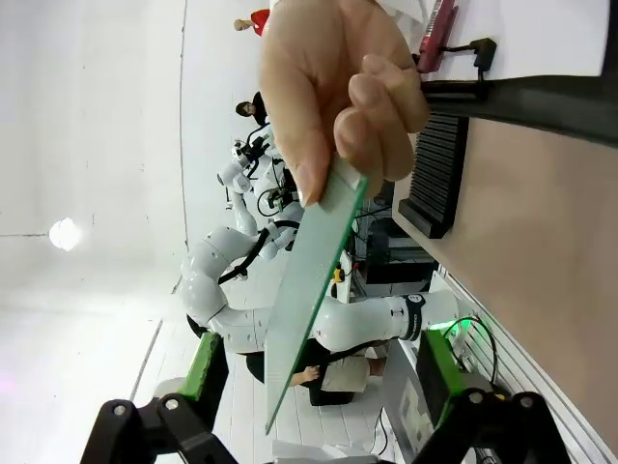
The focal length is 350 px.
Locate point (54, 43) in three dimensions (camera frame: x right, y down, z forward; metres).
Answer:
(-3.923, -3.003, 3.642)

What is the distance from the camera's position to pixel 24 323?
3.426m

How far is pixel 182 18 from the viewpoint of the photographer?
13.251 feet

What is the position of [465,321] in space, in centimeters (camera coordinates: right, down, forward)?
(40.0, 20.9, 82.1)

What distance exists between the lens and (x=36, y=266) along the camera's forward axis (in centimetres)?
469.3

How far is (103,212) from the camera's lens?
487.9cm

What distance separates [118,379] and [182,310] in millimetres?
1376

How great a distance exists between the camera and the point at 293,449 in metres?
1.098

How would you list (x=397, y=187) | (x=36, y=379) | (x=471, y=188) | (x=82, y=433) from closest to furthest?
1. (x=471, y=188)
2. (x=397, y=187)
3. (x=82, y=433)
4. (x=36, y=379)

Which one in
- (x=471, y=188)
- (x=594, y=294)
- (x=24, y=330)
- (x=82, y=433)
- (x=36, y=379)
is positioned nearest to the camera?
(x=594, y=294)

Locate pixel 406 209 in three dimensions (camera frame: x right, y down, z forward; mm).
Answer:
(220, -71, 779)

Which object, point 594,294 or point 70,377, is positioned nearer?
point 594,294

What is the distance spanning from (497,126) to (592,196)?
226 millimetres

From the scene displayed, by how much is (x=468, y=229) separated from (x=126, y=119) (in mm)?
5201

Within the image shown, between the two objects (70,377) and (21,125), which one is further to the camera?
(21,125)

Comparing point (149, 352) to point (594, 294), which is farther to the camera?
point (149, 352)

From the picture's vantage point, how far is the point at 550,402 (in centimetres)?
50.2

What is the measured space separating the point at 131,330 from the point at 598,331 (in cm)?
439.3

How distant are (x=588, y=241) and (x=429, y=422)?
0.783 metres

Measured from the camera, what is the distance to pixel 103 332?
11.937ft

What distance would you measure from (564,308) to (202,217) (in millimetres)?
5398

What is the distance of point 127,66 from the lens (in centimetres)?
414.0

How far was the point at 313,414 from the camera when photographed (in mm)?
2969
